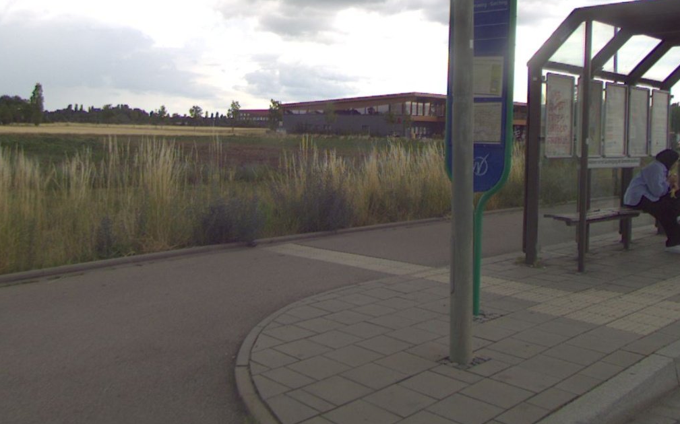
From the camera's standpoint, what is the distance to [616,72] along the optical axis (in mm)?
8673

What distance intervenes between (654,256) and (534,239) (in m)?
1.44

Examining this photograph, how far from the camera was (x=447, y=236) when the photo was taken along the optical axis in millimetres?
8984

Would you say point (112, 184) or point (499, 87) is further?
point (112, 184)

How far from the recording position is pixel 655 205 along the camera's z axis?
8.49m

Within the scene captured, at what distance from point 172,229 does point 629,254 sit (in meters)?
5.31

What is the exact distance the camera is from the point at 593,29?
6831 mm

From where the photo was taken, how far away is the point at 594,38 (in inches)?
267

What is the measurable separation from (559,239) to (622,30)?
2.68 meters

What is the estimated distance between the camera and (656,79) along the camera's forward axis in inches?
381

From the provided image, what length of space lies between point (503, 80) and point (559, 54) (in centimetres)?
265

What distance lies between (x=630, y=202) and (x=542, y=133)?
6.95 ft

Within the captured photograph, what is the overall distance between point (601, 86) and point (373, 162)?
3781mm

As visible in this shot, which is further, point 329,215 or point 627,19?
point 329,215

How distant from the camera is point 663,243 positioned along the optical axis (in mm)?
8625

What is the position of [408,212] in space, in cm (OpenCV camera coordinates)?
(107, -1, 1097)

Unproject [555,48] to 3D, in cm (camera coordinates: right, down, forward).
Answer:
(224, -165, 712)

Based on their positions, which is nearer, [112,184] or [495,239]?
[112,184]

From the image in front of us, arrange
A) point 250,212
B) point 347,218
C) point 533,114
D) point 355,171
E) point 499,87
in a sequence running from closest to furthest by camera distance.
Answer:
point 499,87 → point 533,114 → point 250,212 → point 347,218 → point 355,171

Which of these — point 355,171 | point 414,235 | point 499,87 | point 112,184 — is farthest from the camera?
point 355,171

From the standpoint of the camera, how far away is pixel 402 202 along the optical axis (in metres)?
11.4

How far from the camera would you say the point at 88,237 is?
7556 millimetres

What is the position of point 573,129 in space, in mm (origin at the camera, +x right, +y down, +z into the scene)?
(2550, -891, 7626)
